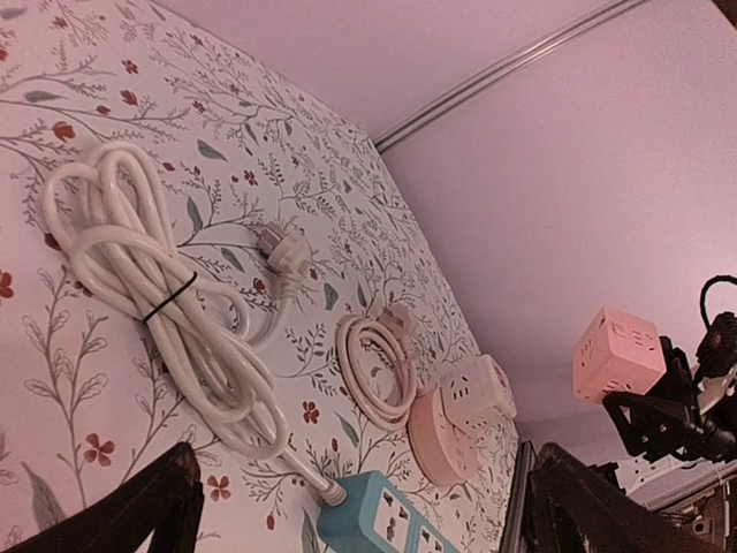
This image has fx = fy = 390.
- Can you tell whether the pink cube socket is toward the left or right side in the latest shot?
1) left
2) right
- 2
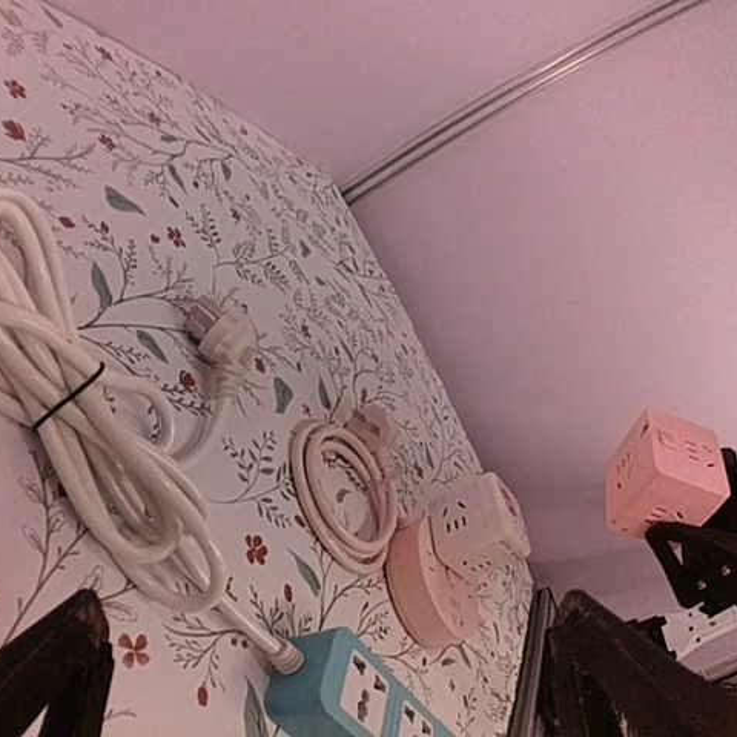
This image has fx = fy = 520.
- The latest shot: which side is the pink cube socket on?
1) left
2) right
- 2
